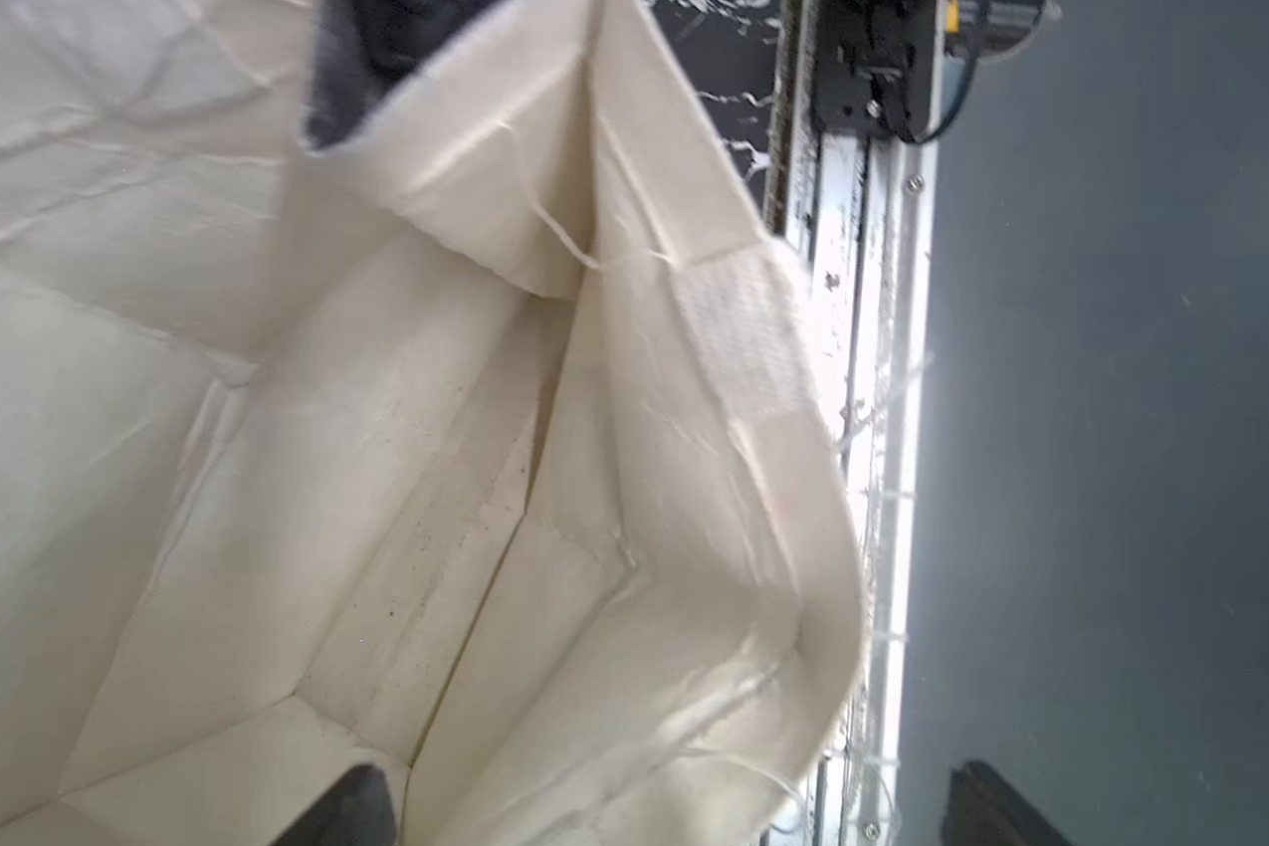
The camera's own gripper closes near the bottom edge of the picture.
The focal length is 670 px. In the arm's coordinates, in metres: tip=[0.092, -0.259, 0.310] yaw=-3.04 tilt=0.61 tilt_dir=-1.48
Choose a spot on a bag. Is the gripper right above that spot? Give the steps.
Bag: pixel (260, 464)
Where the gripper would land: (672, 593)
Offset right in the image ≈ -0.184 m
Offset up in the image ≈ 0.062 m
Image right, in the arm's axes = (cos(yaw), sin(yaw)) = (cos(-3.04), sin(-3.04)) = (-0.995, -0.101)
Image up, in the arm's axes = (-sin(yaw), cos(yaw)) = (0.101, -0.995)
Move = offset right × image right + offset up × image up = -0.184 × (-0.995, -0.101) + 0.062 × (0.101, -0.995) = (0.189, -0.043) m
New position = tip + move = (0.092, -0.259) + (0.189, -0.043) = (0.281, -0.302) m
Distance to move = √(0.189² + (-0.043)²) = 0.194 m
Lined up (within 0.02 m)? 0.194 ≥ 0.02, so no
